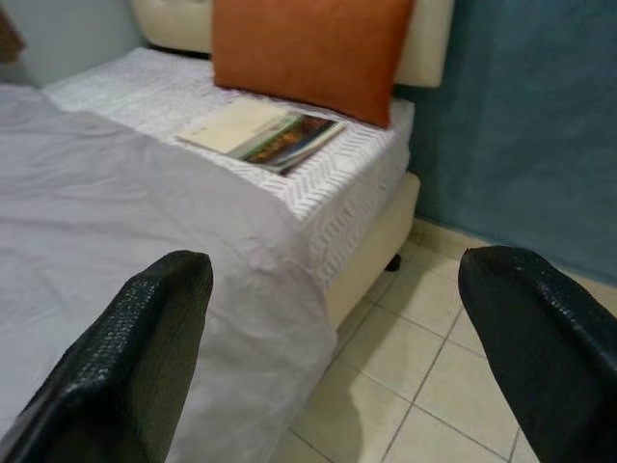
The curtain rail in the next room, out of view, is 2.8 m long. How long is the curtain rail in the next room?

The curtain rail in the next room is 2.8 m long.

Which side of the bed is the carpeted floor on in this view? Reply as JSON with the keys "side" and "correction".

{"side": "right", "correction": "The floor is tiled, not carpeted."}

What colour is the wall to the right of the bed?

Dark greyish blue

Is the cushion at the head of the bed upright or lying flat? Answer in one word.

Upright

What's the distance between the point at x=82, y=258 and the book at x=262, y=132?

42.9 centimetres.

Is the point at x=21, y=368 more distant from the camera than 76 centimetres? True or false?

False.

